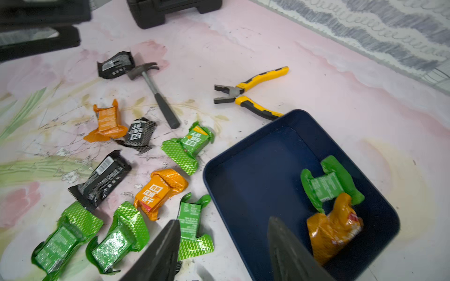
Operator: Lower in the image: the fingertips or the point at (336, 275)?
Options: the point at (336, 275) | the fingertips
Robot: the point at (336, 275)
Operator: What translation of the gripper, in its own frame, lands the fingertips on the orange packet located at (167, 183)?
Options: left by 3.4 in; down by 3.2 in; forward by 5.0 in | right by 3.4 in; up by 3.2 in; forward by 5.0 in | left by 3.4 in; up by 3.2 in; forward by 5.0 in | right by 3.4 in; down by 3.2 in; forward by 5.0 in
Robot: left by 3.4 in; down by 3.2 in; forward by 5.0 in
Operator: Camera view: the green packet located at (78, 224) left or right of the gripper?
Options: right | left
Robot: left
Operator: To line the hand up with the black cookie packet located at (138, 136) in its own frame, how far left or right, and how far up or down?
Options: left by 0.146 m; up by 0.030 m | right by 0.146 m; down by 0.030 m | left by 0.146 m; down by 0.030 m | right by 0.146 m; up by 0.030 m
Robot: left by 0.146 m; down by 0.030 m
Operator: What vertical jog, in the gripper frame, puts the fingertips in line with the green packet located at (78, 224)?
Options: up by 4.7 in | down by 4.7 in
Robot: down by 4.7 in
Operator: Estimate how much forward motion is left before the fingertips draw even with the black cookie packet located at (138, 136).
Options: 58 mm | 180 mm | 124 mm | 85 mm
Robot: 180 mm
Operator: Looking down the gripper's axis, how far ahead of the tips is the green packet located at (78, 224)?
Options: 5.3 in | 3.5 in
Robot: 3.5 in
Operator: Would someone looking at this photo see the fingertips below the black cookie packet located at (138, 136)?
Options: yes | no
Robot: yes
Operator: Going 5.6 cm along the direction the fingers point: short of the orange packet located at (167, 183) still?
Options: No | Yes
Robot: Yes
